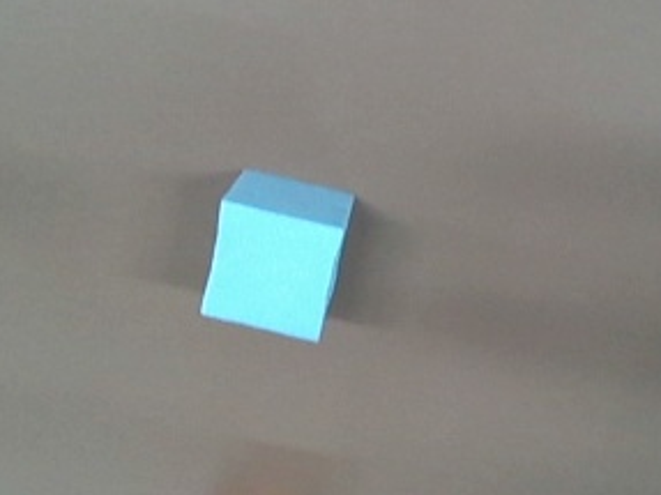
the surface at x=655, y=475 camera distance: 515mm
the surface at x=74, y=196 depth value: 493mm
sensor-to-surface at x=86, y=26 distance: 462mm
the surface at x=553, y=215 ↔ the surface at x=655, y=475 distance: 172mm
